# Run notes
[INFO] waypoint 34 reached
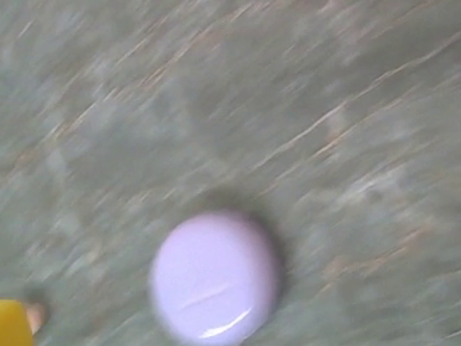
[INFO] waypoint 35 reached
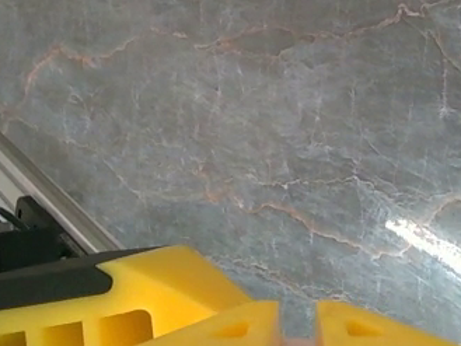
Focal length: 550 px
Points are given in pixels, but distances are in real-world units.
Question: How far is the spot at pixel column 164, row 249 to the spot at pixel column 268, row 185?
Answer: 21.3 cm

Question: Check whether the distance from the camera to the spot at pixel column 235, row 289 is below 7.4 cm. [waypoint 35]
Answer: no

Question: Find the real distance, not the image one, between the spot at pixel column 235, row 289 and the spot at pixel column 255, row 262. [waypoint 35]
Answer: 23.1 cm

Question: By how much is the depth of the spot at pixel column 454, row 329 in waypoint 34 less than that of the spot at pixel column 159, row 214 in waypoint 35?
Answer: 22.9 cm

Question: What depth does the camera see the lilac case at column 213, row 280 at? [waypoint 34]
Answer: 20.5 cm

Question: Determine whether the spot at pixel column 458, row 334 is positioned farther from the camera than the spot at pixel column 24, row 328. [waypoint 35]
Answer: yes

